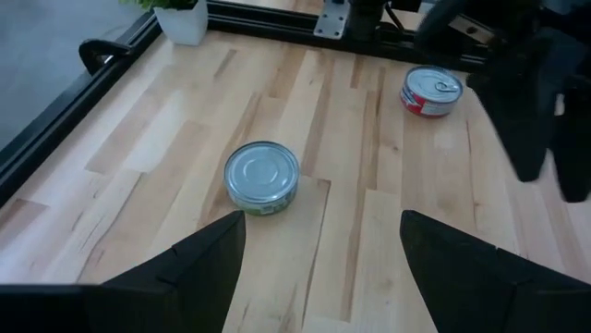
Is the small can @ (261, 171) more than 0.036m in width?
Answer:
yes
